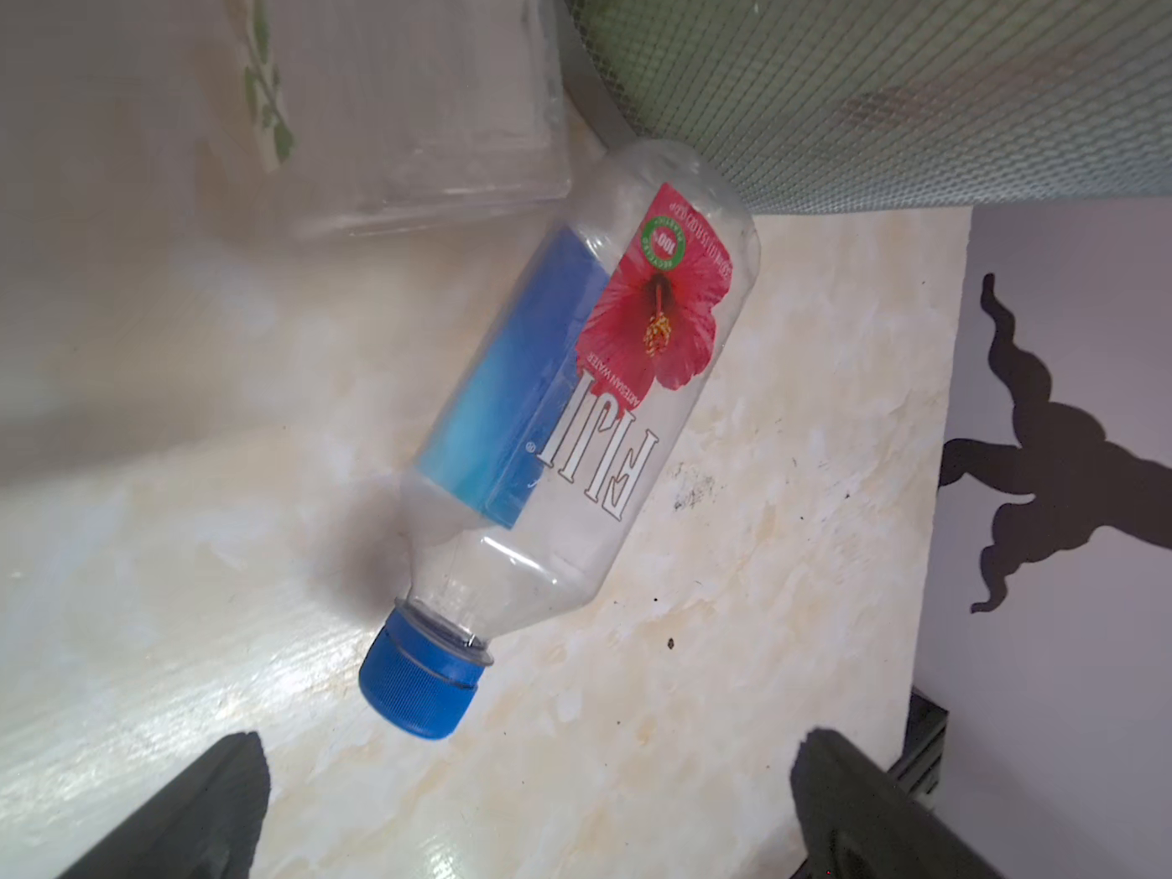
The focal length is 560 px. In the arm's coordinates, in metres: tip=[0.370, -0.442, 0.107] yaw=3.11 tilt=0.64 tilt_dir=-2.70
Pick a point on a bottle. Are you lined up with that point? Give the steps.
Bottle: pixel (530, 476)
Where the gripper would land if it went straight down: (380, 613)
Gap right in the picture ≈ 0.028 m
Gap up in the picture ≈ 0.036 m
Picture right, in the arm's axes = (cos(yaw), sin(yaw)) = (cos(3.11), sin(3.11)) = (-1.000, 0.032)
Picture up, in the arm's axes = (-sin(yaw), cos(yaw)) = (-0.032, -1.000)
Move = gap right × picture right + gap up × picture up = 0.028 × (-1.000, 0.032) + 0.036 × (-0.032, -1.000) = (-0.029, -0.035) m
Target = tip + move = (0.370, -0.442) + (-0.029, -0.035) = (0.341, -0.477) m
Length of the move = √((-0.029)² + (-0.035)²) = 0.045 m
Lined up (within 0.02 m)? 0.045 ≥ 0.02, so no
